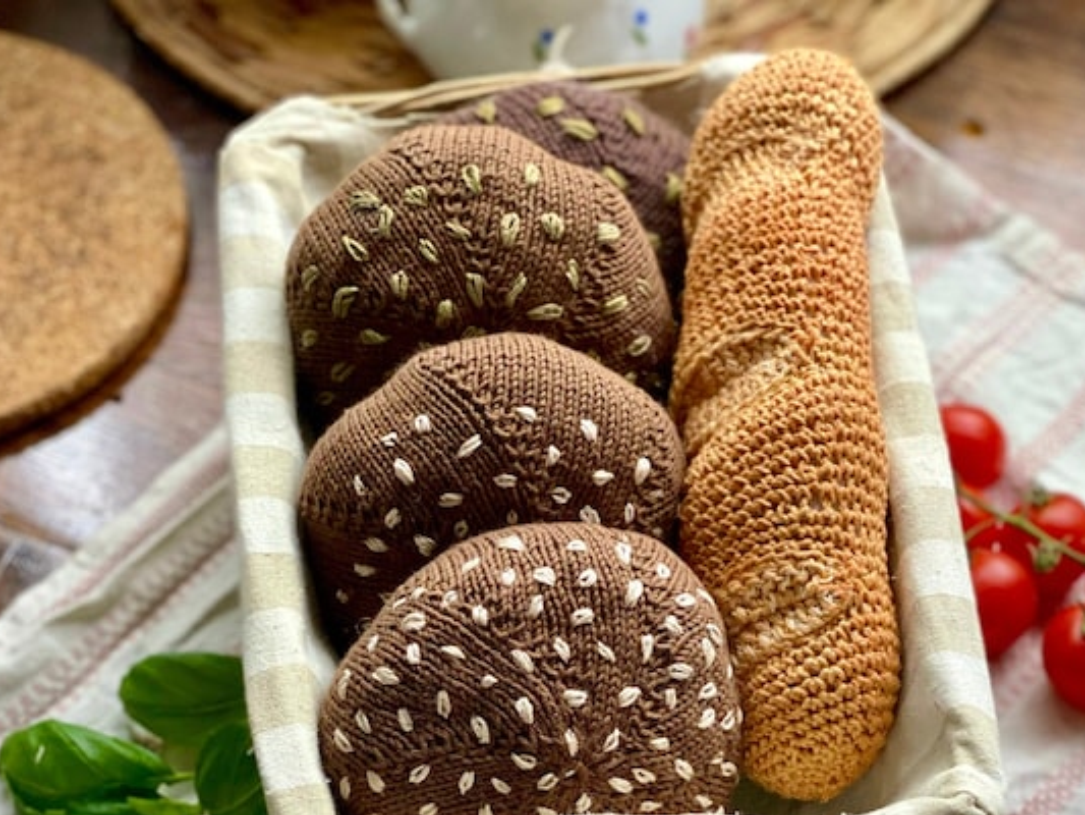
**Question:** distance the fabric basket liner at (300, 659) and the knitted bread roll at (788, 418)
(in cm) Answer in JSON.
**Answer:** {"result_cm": 13.9}

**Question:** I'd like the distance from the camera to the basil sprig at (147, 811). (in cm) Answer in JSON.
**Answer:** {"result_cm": 67.9}

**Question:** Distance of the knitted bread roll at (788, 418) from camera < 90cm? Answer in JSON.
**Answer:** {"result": true}

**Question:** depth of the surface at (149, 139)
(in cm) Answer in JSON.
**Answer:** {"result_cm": 83.7}

